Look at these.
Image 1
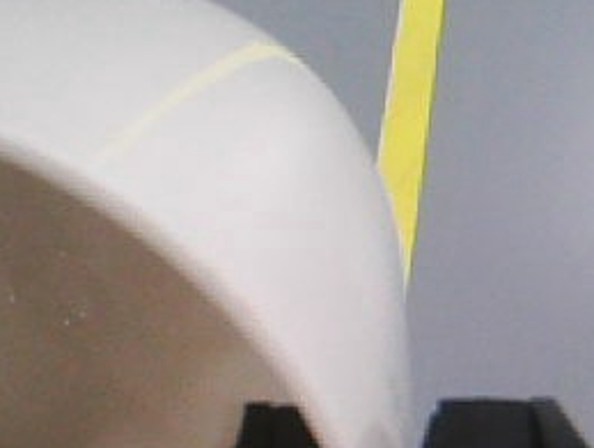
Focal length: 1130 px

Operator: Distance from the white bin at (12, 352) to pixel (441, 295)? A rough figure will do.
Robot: ~103 centimetres
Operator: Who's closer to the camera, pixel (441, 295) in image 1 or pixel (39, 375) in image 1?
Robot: Pixel (39, 375) in image 1
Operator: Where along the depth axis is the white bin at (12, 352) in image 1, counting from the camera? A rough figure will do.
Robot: ~20 centimetres
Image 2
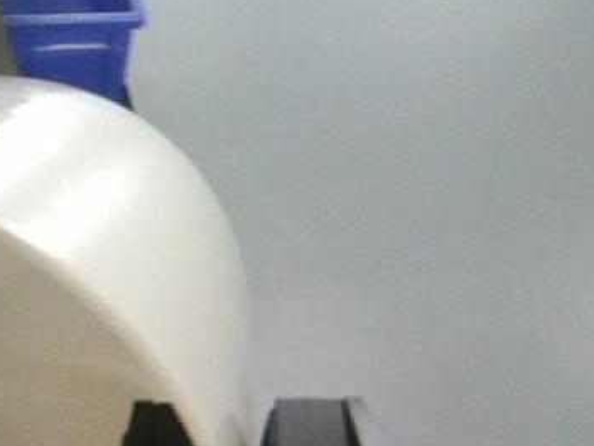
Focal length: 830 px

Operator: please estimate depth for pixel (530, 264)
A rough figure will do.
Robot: ~134 centimetres
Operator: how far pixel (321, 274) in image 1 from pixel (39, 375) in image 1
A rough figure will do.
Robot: ~10 centimetres
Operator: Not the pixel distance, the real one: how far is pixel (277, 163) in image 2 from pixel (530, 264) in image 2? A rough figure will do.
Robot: ~45 centimetres
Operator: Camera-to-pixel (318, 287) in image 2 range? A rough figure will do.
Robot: ~131 centimetres
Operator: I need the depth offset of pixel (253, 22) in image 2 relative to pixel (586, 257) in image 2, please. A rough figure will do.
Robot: ~30 centimetres
